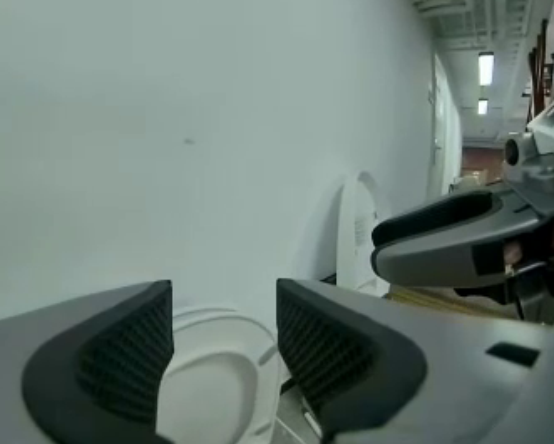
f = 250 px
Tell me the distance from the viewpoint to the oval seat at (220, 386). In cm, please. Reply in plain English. The range from the camera to the oval seat at (220, 386) is 39.1cm.
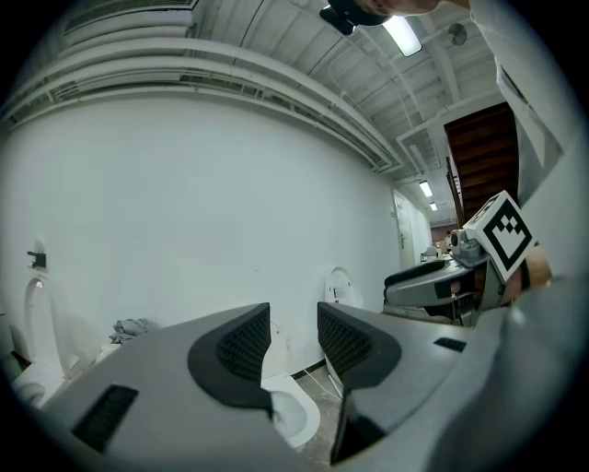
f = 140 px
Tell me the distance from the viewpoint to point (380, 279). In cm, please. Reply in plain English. The range from the camera to point (380, 279) is 173.0cm.
